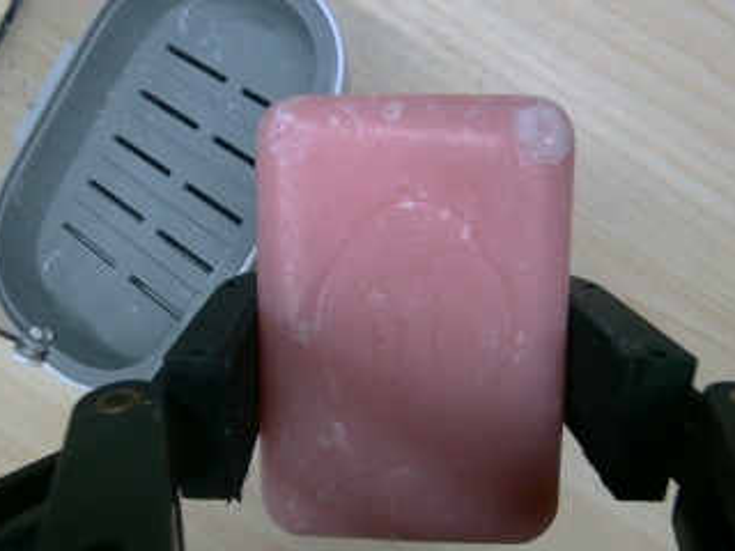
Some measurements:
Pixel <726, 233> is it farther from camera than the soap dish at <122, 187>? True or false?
true
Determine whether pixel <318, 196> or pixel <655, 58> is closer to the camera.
Looks like pixel <318, 196>.
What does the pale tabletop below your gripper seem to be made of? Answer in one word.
Wood
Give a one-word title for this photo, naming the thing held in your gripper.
Soap
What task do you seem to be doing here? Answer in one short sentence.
I seem to be moving a bar of soap to or from a grey soap dish.
